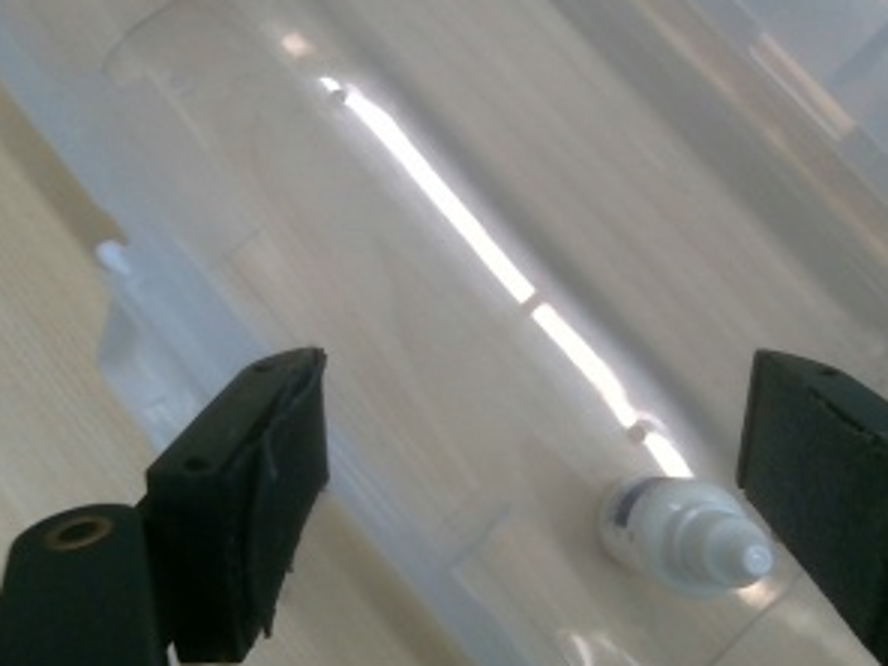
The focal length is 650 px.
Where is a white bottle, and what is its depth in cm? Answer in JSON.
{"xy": [679, 532], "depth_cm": 18.2}
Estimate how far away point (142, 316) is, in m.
0.129
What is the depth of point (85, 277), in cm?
22.8
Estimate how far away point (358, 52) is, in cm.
24.7
